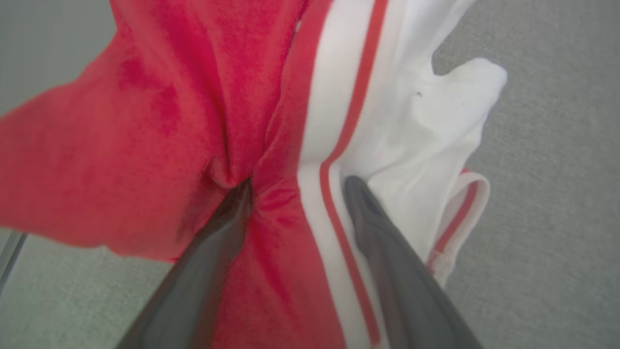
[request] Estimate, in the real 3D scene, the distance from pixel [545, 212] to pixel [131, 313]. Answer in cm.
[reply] 21.1
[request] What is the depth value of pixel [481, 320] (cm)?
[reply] 10.3
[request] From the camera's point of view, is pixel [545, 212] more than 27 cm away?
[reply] No
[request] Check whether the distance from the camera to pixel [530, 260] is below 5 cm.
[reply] No
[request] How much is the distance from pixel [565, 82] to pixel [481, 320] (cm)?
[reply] 13.5
